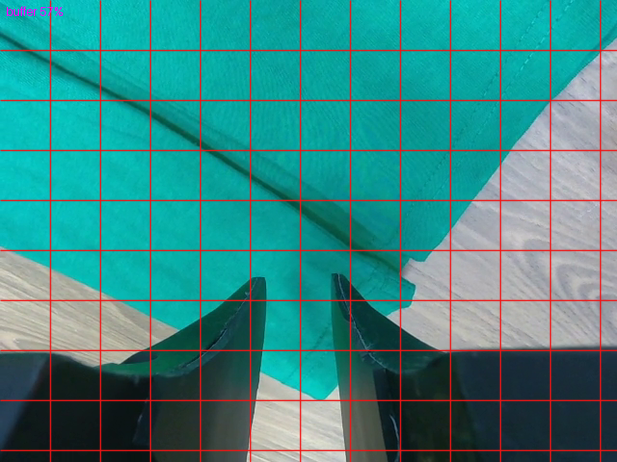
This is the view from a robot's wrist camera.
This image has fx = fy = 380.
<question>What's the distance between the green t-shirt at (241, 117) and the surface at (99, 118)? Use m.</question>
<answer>0.059 metres</answer>
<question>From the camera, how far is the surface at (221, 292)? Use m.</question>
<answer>0.187 metres</answer>
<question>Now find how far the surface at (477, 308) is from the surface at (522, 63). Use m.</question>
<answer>0.112 metres</answer>
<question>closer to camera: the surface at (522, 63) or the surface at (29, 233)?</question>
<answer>The surface at (522, 63)</answer>
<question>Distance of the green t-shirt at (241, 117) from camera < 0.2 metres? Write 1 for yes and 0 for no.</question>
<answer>1</answer>
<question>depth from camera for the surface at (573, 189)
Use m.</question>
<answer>0.155 metres</answer>
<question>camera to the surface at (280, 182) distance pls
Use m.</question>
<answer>0.160 metres</answer>
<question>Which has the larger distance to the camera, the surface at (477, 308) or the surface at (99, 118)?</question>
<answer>The surface at (477, 308)</answer>
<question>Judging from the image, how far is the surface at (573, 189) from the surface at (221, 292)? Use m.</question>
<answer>0.162 metres</answer>
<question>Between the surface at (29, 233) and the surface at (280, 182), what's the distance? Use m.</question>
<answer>0.127 metres</answer>
